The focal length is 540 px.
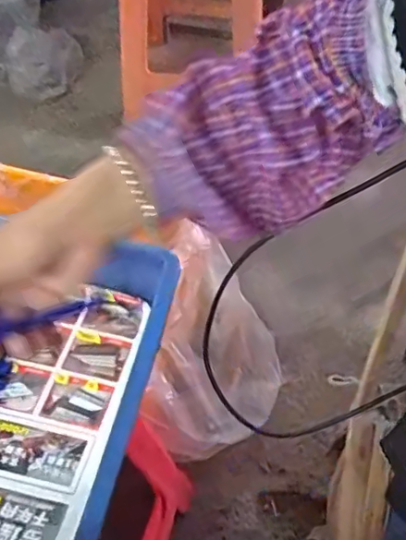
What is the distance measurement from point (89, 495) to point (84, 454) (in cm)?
3.6

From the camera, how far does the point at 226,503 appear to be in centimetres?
85.2

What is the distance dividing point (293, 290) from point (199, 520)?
18.11 inches

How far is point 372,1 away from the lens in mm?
297

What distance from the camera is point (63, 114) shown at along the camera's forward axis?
138.5 centimetres

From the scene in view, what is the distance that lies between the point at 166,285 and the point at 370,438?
0.898ft

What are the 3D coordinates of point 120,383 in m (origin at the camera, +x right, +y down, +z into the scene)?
(-0.072, 0.105, 0.487)

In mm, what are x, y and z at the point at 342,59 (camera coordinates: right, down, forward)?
(82, -120, 319)

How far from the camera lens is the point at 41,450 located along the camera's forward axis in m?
0.451

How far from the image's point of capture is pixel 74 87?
54.84 inches

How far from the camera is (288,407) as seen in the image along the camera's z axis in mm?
946

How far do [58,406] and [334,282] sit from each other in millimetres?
745

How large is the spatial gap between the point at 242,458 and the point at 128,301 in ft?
1.586

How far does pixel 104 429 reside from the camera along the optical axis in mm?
459

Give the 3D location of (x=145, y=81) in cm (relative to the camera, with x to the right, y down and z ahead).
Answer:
(-12.3, -41.8, 128.0)

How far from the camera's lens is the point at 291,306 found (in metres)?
1.044

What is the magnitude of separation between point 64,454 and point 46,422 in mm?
34

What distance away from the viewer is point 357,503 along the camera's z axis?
0.500 meters
